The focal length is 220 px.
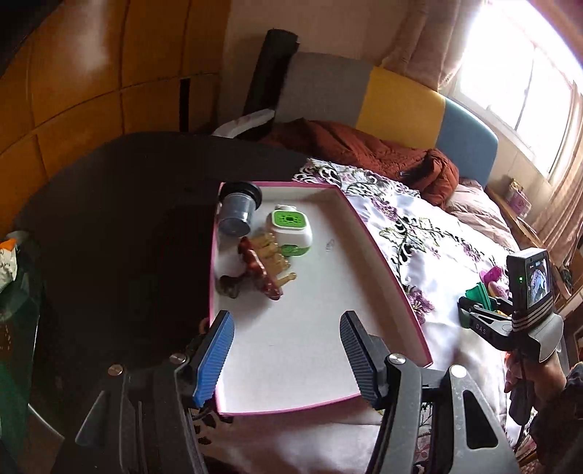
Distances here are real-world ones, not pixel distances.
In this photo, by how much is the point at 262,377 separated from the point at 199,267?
0.451 ft

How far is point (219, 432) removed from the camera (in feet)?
0.44

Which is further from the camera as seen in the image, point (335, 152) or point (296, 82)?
point (296, 82)

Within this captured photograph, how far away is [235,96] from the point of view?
1.12m

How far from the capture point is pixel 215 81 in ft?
3.36

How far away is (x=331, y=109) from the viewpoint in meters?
0.84

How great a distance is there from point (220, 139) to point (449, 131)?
980mm

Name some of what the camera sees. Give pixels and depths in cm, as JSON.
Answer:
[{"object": "dark table", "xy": [120, 204], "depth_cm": 29.4}, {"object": "pink-rimmed white tray", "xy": [383, 270], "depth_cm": 24.5}, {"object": "dark cup", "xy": [239, 212], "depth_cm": 25.0}, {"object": "brown spiked massager", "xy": [264, 266], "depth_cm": 18.9}, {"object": "brown jacket", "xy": [364, 153], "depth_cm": 69.9}]

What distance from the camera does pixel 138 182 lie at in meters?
0.34

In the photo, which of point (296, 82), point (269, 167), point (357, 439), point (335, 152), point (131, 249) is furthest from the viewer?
point (296, 82)

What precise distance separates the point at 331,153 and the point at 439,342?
62.3 cm

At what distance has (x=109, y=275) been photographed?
208 mm

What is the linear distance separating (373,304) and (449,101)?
3.627ft

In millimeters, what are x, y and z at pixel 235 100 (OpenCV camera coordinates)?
(-323, -970, 1139)

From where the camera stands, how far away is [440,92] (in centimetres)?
69.2

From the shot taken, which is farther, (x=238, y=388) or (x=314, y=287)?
(x=314, y=287)

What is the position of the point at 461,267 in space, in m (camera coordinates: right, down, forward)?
(0.329, 0.024, 0.327)

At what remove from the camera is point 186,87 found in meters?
0.82
